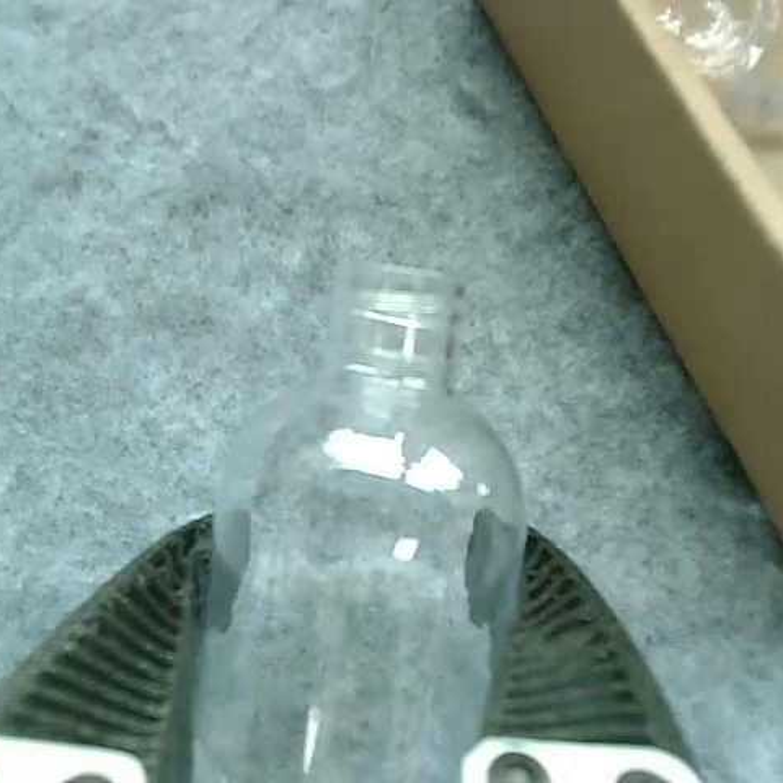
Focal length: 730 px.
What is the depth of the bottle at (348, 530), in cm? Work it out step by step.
Actual span ≈ 4.7 cm
Endpoints: (216, 513), (520, 553)
Span in pixels = √((520 − 216)² + (553 − 513)²) = 307 px
Depth = focal length × actual span ÷ span in pixels = 730 × 4.7 ÷ 307 = 11.2 cm
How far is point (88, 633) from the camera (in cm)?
8.9
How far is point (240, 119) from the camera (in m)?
0.165
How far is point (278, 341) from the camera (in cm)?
15.1
